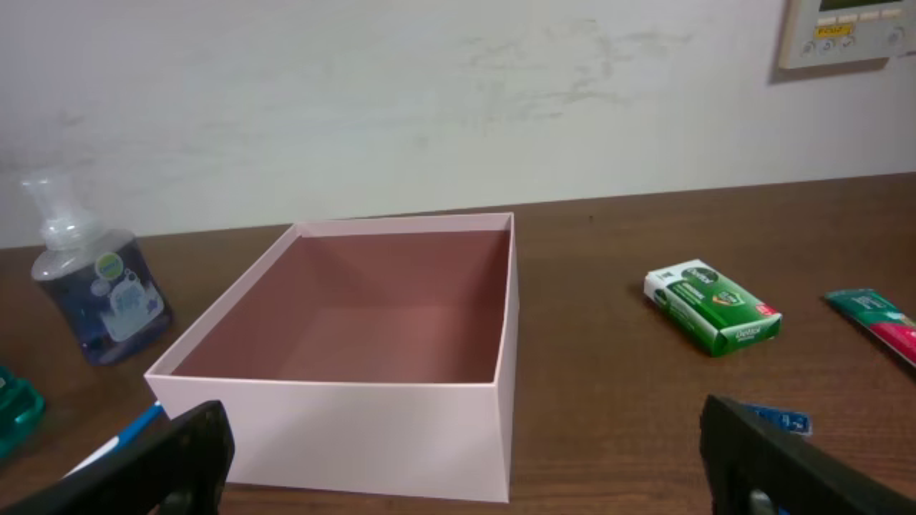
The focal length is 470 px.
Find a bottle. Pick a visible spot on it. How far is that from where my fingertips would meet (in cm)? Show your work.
Where the fingertips would meet: pixel (452, 426), depth ~ 9.5 cm
Bottle: pixel (90, 272), depth ~ 39.2 cm
Ahead = object depth - fingertip depth = 39.2 - 9.5 = 29.7 cm
Right of the fingertips ~ -30.9 cm
Down from the fingertips ~ -2.1 cm
Total distance = sqrt(ahead**2 + right**2 + down**2) = sqrt(29.7**2 + (-30.9)**2 + (-2.1)**2) = 42.9 cm
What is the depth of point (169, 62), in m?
0.569
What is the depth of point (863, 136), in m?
0.558
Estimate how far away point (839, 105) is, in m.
0.541
